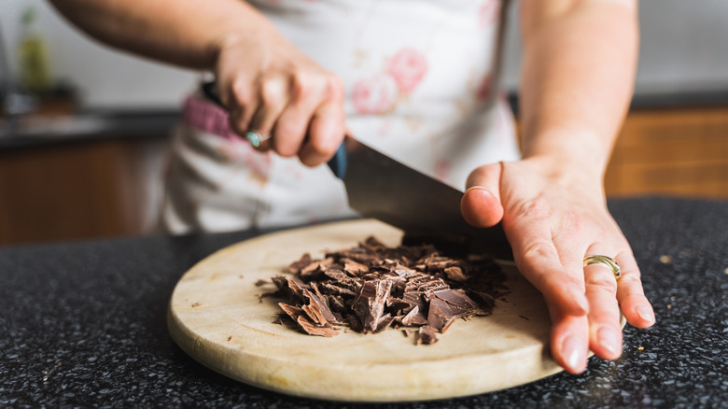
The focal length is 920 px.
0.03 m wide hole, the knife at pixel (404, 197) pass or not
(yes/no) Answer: No.
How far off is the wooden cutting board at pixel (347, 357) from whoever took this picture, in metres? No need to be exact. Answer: It's roughly 0.48 m from the lens.
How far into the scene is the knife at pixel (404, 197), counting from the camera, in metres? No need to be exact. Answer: Looks like 0.67 m.
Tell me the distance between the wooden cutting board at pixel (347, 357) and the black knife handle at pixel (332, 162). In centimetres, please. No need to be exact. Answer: I'd say 24 cm.
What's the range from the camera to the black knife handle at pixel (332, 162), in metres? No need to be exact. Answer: 0.69 m, roughly.
